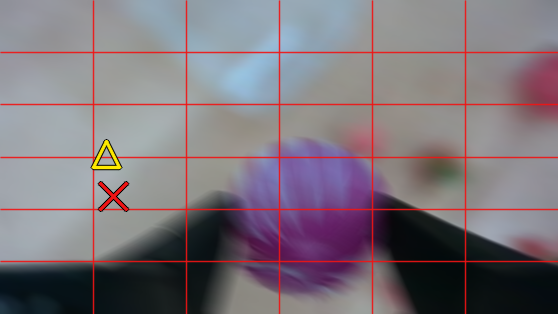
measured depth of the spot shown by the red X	21 centimeters
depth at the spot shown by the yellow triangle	21 centimeters
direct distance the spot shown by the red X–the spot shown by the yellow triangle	3 centimeters
